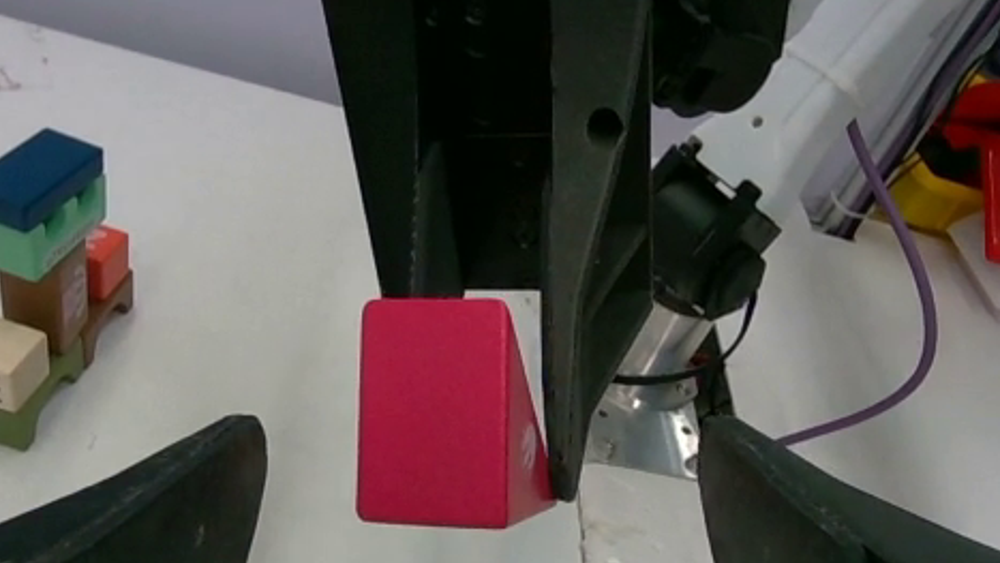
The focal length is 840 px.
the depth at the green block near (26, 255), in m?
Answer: 0.372
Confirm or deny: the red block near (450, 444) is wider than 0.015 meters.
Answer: Yes.
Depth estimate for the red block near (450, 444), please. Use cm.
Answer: 16.5
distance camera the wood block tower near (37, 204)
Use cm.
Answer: 36.2
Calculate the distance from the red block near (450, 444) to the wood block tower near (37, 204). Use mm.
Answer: 289
